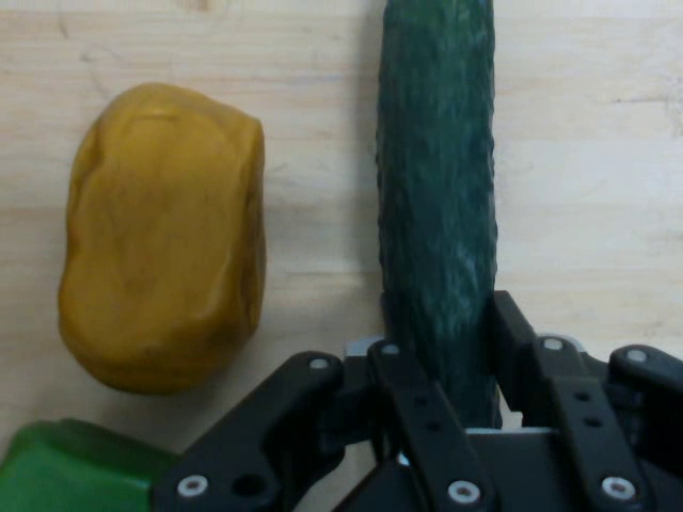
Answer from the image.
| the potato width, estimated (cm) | 5.9 |
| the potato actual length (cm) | 9.2 |
